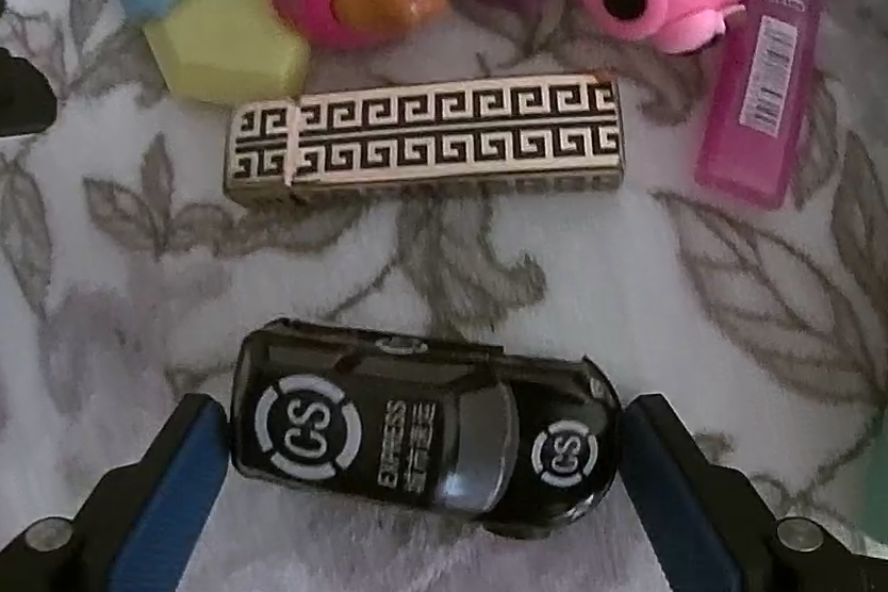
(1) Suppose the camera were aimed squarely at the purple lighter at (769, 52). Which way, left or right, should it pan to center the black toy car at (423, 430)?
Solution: left
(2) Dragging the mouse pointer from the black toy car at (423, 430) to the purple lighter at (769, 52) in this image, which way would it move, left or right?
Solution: right
